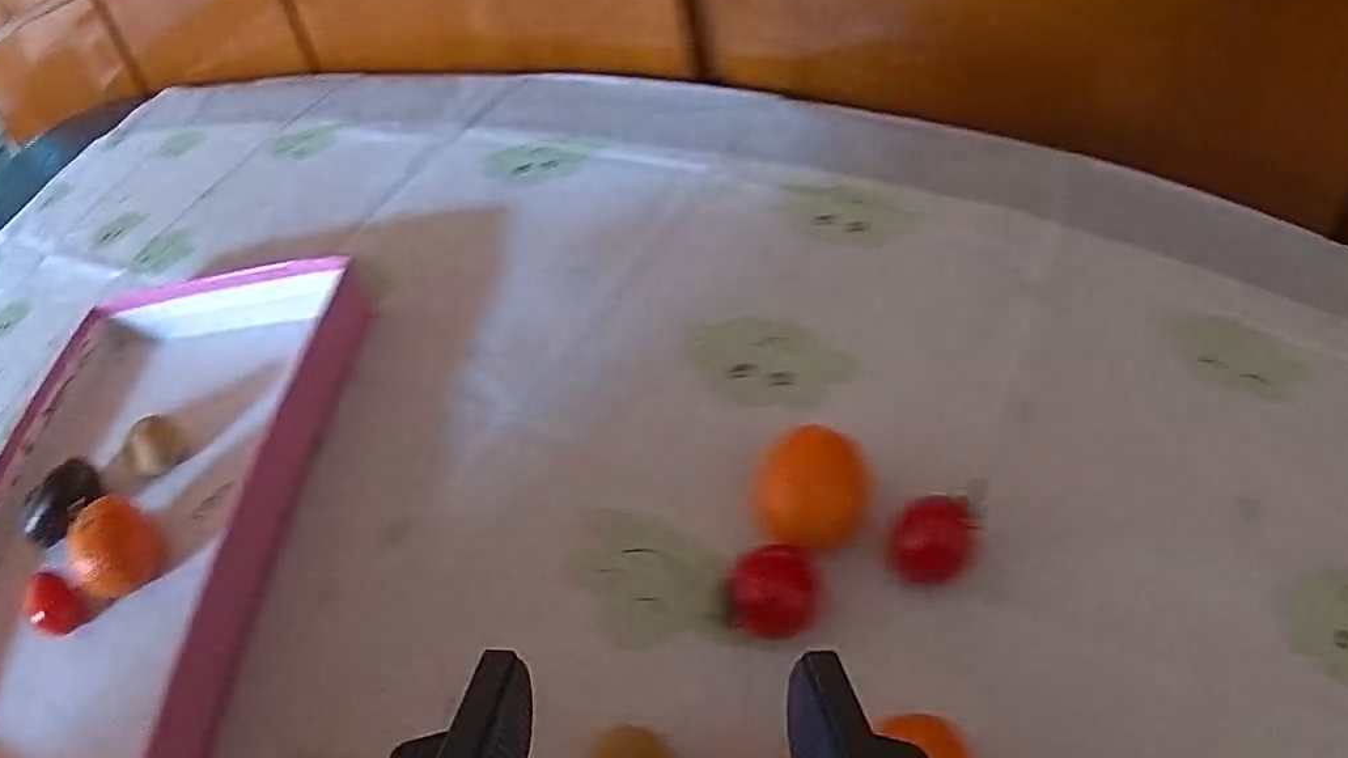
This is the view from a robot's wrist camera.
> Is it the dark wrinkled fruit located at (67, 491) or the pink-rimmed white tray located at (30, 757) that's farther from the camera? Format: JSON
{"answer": "dark wrinkled fruit"}
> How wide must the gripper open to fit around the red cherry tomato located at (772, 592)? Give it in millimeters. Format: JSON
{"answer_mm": 26}
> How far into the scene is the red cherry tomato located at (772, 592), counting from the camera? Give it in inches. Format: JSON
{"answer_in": 8.8}
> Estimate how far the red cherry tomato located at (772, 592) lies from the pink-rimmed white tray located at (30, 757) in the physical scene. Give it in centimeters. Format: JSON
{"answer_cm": 29.4}
